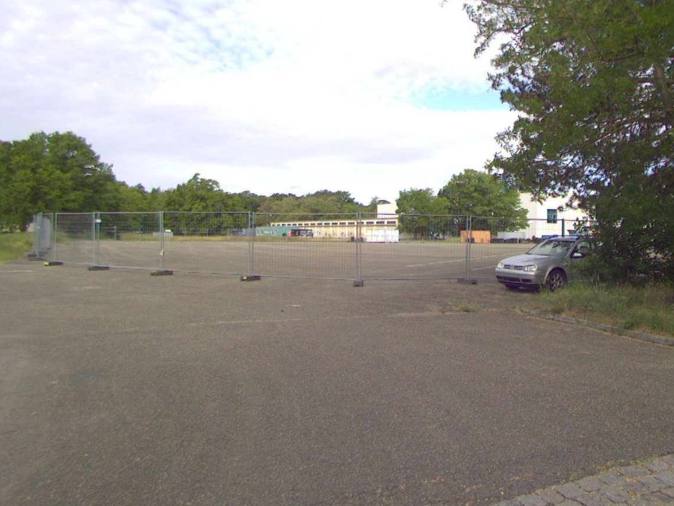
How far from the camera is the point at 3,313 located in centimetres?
1031

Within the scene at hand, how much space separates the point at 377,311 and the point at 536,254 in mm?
5650

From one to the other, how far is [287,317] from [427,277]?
8442mm

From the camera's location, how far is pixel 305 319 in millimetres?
9855

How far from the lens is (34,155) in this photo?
240 ft

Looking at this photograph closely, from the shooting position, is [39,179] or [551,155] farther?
[39,179]

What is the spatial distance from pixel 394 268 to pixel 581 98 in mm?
11697

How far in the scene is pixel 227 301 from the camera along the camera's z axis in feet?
39.8

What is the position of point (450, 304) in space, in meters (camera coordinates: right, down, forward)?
(2.42, 1.05, 12.13)

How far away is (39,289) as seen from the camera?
13.8 metres

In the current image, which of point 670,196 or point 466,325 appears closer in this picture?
point 466,325

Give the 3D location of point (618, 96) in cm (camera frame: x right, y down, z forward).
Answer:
(531, -283, 1039)

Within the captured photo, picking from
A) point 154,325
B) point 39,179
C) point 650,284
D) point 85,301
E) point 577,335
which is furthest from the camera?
point 39,179

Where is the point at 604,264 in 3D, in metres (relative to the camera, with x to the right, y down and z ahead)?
(5.89, 0.24, 12.30)

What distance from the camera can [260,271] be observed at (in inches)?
768

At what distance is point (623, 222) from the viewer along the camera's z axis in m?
11.2

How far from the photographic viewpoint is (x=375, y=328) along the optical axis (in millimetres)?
8925

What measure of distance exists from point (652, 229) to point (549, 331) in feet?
13.2

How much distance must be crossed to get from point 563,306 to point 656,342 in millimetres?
2564

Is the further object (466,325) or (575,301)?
(575,301)

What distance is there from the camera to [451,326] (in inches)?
359

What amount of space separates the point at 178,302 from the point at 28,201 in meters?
66.1

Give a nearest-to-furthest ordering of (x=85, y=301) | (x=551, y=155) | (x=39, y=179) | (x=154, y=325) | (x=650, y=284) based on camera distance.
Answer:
(x=154, y=325)
(x=650, y=284)
(x=85, y=301)
(x=551, y=155)
(x=39, y=179)
